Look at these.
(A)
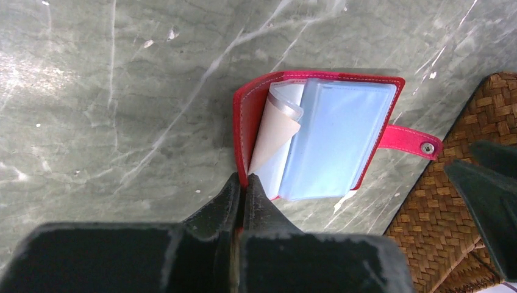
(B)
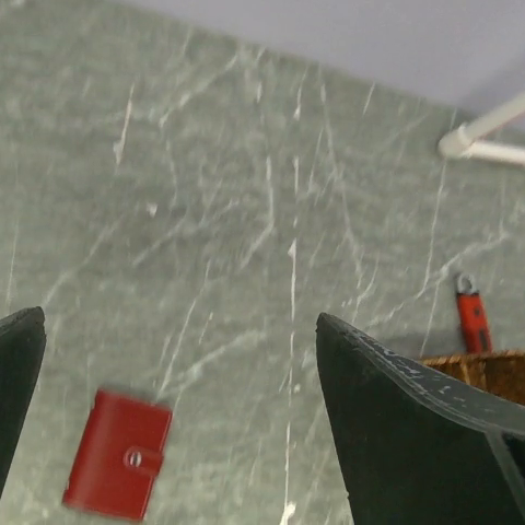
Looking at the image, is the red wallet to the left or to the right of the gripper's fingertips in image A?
right

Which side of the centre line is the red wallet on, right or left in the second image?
left

